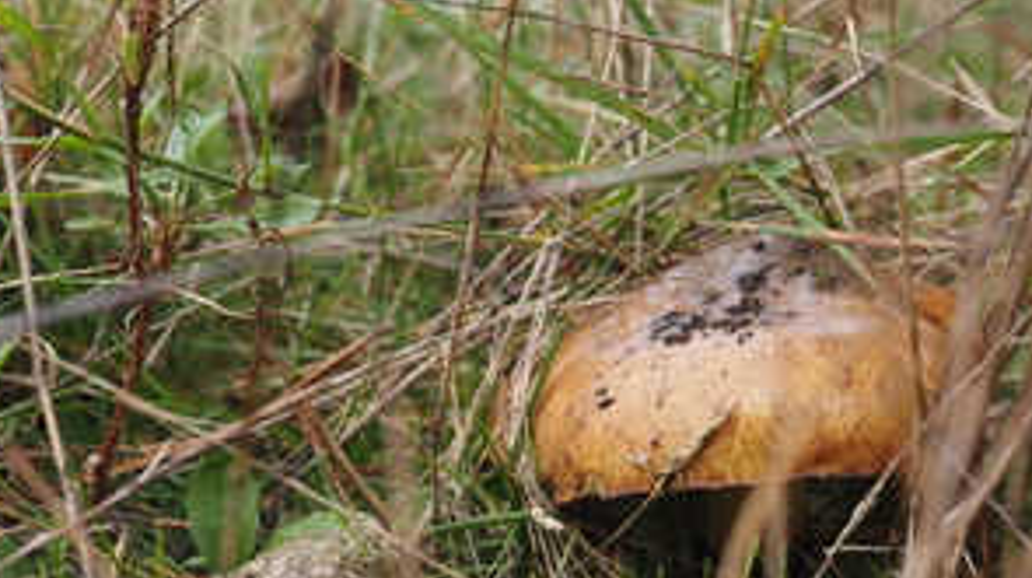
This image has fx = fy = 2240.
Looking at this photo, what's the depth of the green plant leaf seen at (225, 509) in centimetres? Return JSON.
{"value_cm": 43.6}
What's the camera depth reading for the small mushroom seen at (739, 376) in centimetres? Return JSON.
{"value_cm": 40.6}
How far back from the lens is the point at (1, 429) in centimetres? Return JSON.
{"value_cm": 47.2}
